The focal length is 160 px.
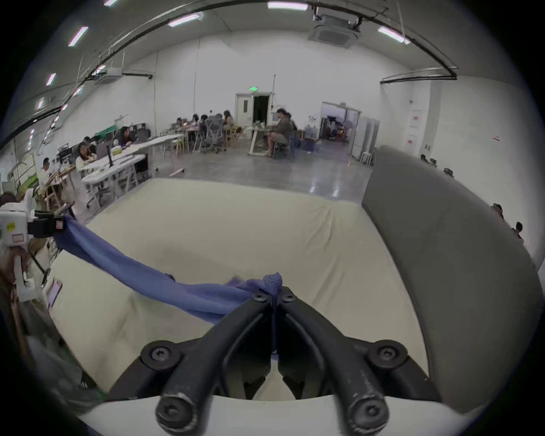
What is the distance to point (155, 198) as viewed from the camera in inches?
38.66

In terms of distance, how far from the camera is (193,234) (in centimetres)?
73.1

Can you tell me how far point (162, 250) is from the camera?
617 millimetres

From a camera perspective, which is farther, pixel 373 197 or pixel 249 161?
pixel 249 161

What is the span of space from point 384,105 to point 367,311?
26.503 feet

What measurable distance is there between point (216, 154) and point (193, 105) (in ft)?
12.997

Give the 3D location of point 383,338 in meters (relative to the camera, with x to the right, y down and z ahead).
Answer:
(0.383, 0.415, 0.360)

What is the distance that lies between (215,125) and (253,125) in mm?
1021

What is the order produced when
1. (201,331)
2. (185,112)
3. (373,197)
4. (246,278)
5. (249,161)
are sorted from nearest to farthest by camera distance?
(201,331), (246,278), (373,197), (249,161), (185,112)

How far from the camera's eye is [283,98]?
5235 millimetres

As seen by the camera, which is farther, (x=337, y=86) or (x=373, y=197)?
(x=337, y=86)

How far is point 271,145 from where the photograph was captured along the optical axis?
385.6 cm

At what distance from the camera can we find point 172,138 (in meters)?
2.085

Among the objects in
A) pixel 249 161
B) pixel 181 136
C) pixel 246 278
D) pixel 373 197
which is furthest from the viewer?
pixel 249 161

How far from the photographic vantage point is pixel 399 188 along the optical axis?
67.5 cm

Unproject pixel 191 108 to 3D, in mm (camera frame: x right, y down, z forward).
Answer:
(-3571, -4860, 5469)

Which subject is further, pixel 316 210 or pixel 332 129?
pixel 332 129

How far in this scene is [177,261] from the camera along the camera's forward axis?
58.1cm

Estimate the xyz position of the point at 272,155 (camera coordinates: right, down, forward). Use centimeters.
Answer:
(-1.1, -169.7, 413.2)

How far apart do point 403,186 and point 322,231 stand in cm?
51.1

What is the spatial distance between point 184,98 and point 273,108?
410.5 centimetres

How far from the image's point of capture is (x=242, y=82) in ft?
16.076

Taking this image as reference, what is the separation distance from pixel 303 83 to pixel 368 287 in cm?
705.3
